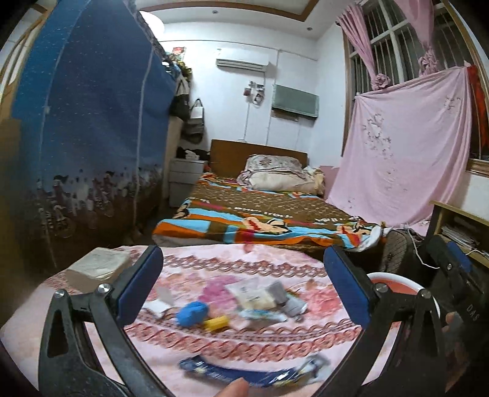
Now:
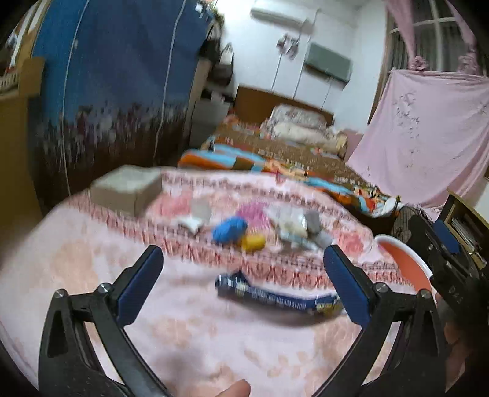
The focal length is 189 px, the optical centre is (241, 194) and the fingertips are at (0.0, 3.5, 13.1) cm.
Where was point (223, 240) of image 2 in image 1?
[186, 326]
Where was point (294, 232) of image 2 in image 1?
[258, 308]
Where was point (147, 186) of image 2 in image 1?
[116, 269]
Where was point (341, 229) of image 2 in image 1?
[315, 287]
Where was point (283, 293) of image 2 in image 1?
[248, 369]
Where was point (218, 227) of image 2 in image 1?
[180, 313]
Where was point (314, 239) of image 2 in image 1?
[282, 309]
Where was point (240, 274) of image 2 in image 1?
[200, 359]
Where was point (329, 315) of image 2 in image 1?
[294, 386]
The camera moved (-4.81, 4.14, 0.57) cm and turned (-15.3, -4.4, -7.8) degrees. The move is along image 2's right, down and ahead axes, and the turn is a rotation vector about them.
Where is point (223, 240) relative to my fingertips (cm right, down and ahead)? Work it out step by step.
Match in image 1: (186, 326)
Lens distortion: too large to triangulate
Estimated depth ≈ 21.9 cm
Right of the camera ≈ -2.1 cm
Down from the camera ≈ 5.5 cm
From the fingertips = (right, down, depth) - fingertips = (-2.1, 5.5, 21.9) - (0.0, 3.5, 13.1) = (-2.1, 2.0, 8.8) cm
Would the fingertips close on that exact spot? no
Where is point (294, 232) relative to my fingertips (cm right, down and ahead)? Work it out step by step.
Match in image 1: (258, 308)
Lens distortion: large, but it has little effect on this depth
With the camera's turn undone = (258, 308) rotated by (15.3, 4.4, 7.8) degrees = (259, 250)
Parallax in x = 259 - 294 = -35 px
Pixels from centre = 259 - 241 = 18 px
Depth = (focal length × move right - pixels from centre × move ahead) / parallax = (189 × (-4.81) - 18 × 0.57) / (-35) = (-909.09 - 10.26) / (-35) = -919.35 / (-35) = 26.3 cm
Right of the camera ≈ 7.7 cm
Down from the camera ≈ 5.5 cm
From the fingertips = (right, down, depth) - fingertips = (7.7, 5.5, 26.3) - (0.0, 3.5, 13.1) = (7.7, 2.0, 13.2) cm
Would the fingertips close on that exact spot? no
